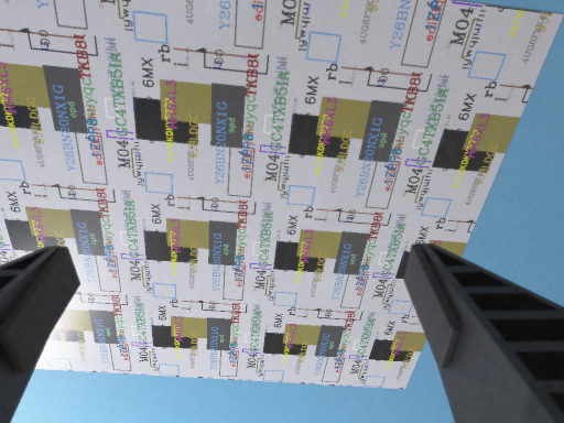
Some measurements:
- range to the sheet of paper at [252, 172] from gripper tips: 66 mm
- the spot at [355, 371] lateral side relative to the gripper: right
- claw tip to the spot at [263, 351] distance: 134 mm
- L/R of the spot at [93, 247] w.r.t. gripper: left
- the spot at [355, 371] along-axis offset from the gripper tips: 65 mm
